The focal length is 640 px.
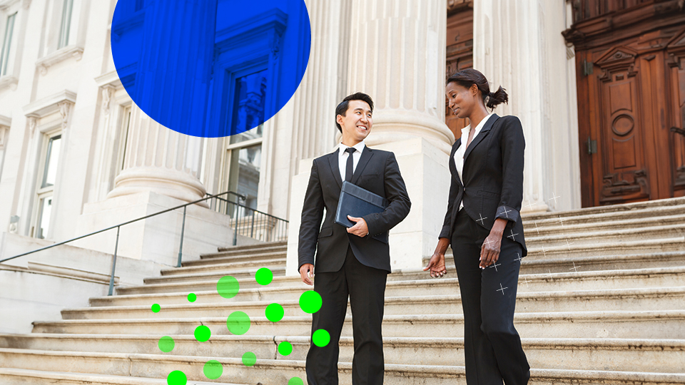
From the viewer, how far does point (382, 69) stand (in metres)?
7.57

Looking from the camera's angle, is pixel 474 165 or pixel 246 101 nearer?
pixel 474 165

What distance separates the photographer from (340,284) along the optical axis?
3441 mm

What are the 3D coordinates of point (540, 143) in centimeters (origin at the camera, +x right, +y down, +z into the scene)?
(317, -78, 1023)

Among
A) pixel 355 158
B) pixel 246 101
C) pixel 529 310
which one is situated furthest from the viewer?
pixel 246 101

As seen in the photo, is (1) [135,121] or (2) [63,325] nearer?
(2) [63,325]

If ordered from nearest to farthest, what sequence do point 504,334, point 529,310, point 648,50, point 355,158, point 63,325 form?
point 504,334 < point 355,158 < point 529,310 < point 63,325 < point 648,50

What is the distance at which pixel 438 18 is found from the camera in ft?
25.8

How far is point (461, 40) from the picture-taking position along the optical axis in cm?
1277

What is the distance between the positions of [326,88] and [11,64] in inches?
491

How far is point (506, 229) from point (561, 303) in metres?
2.04

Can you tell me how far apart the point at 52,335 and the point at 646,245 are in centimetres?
620

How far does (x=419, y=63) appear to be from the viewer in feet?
24.6

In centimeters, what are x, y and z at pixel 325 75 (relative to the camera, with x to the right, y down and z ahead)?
(-39, -262, 1425)

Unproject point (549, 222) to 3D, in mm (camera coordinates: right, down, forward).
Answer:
(2349, 344, 7234)

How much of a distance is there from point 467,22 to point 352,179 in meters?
10.1

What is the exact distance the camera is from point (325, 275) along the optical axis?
11.4 feet

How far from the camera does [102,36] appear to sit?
18016mm

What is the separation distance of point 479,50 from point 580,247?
607 cm

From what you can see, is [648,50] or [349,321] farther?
[648,50]

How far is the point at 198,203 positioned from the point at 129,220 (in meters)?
1.26

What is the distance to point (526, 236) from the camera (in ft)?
22.2

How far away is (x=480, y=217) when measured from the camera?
304 cm
